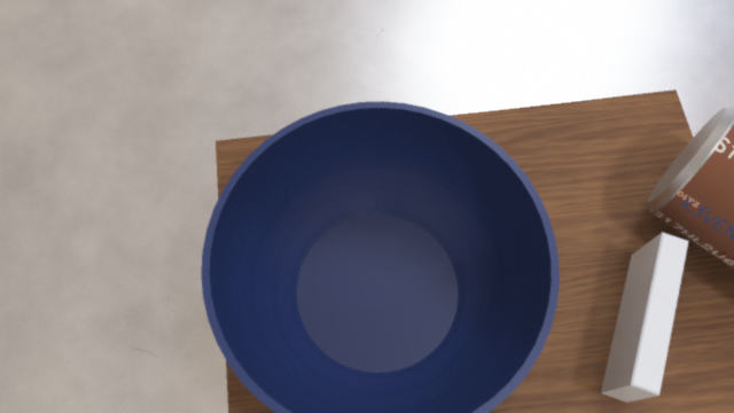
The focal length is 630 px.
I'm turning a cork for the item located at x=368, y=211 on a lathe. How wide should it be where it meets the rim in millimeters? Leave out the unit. 146
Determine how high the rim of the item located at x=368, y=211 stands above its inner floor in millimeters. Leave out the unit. 59
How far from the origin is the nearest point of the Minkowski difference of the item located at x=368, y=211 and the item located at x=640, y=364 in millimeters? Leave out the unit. 46
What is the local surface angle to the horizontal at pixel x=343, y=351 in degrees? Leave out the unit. 0
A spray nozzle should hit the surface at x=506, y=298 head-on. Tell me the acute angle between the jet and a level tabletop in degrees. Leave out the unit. 35
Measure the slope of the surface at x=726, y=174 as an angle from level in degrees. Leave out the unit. 32
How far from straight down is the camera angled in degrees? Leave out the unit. 22
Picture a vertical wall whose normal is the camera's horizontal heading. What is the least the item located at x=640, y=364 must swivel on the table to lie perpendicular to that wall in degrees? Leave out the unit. 19
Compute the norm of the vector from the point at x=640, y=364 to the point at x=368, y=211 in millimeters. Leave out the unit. 150
